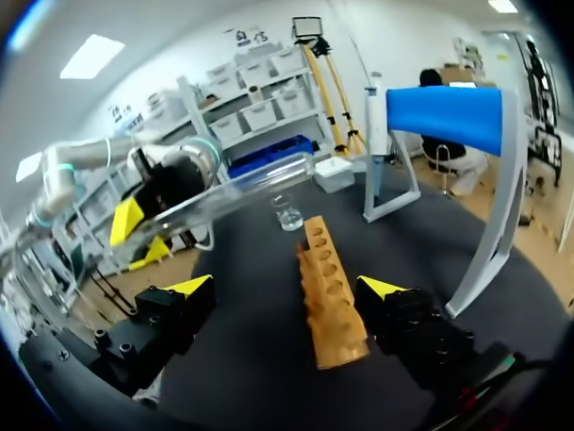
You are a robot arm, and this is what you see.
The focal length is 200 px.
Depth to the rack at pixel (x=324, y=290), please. Around 0.222 metres
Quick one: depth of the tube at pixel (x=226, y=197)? Around 0.126 metres
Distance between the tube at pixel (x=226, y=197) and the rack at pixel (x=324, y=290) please Around 0.163 metres
